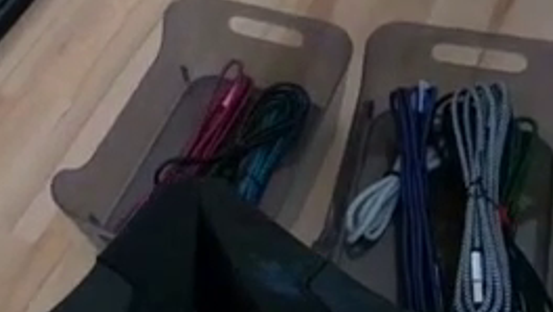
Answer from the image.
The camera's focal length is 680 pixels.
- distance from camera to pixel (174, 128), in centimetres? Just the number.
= 52.8
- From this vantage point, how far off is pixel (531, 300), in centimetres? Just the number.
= 42.3
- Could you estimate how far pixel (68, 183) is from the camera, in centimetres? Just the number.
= 42.0
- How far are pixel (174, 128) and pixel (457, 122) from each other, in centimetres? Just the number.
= 20.2
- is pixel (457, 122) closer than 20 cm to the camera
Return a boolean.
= False
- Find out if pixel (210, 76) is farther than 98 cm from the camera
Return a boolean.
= False
